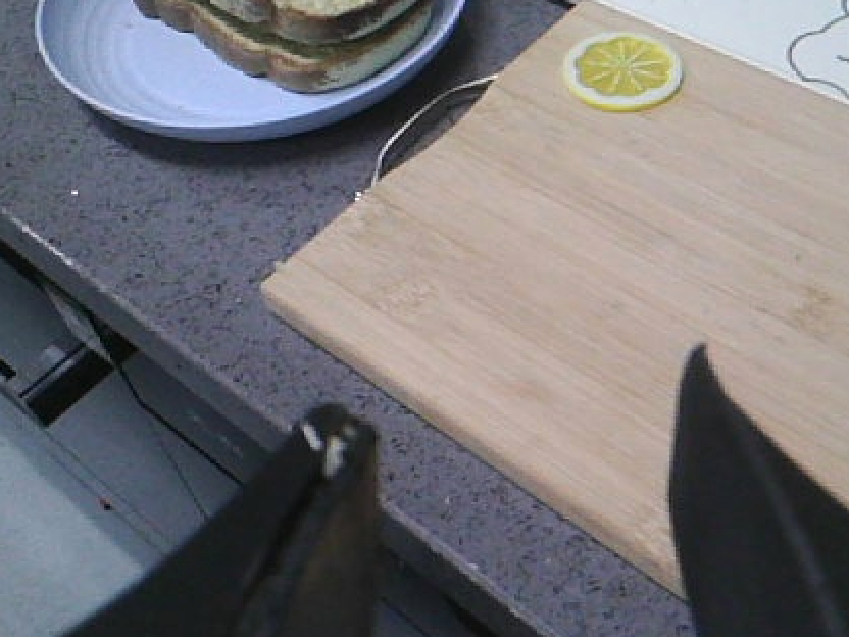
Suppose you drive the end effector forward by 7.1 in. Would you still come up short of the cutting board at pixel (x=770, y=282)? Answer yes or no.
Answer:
Yes
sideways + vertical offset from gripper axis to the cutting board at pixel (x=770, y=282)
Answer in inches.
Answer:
4.1 in to the right; 4.1 in down
